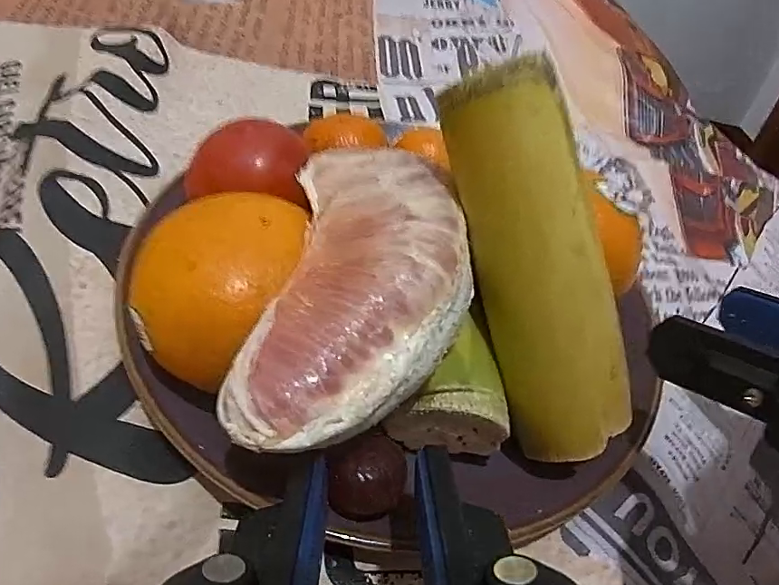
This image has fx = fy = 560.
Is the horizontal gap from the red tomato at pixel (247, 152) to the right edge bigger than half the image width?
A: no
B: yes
B
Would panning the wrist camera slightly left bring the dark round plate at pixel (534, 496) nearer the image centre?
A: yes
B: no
B
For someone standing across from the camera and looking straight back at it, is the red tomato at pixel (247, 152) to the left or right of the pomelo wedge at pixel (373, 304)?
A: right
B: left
A
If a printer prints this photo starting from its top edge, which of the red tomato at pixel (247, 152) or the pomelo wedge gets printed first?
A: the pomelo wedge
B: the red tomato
B
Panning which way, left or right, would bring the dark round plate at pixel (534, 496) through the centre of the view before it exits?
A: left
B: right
B
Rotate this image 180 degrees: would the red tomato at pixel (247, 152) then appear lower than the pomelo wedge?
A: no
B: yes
B
